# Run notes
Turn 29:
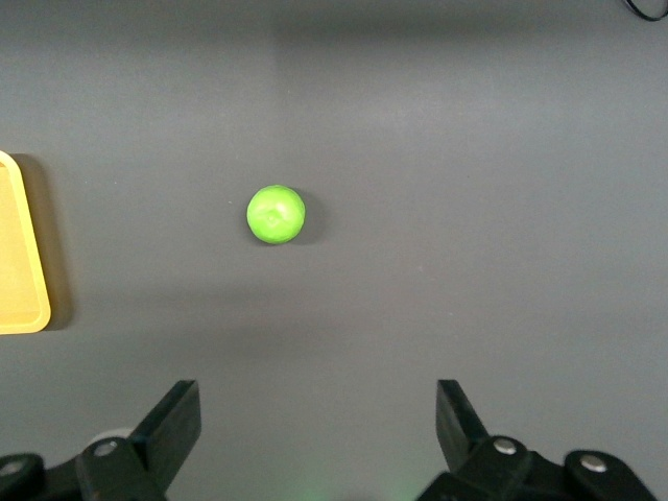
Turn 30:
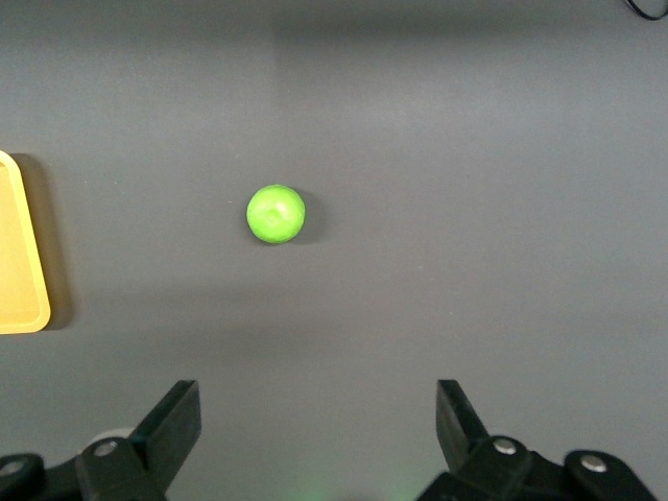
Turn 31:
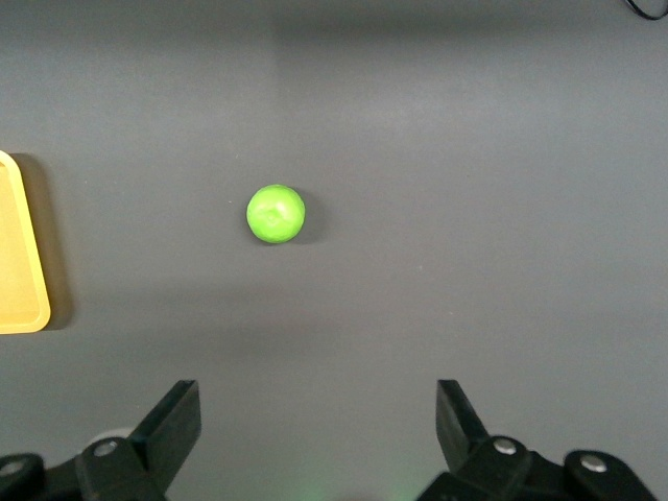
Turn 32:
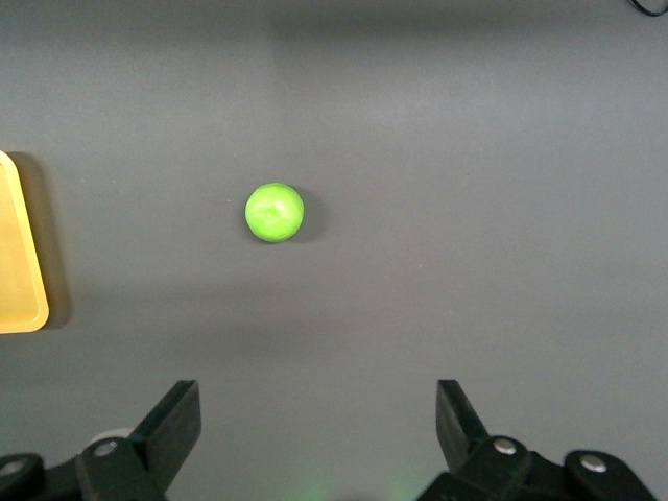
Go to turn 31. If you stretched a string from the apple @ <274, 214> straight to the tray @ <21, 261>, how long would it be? Roughly 0.403 metres in a straight line.
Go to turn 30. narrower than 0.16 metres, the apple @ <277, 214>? Yes
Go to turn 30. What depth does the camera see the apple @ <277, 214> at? I'd say 0.505 metres.
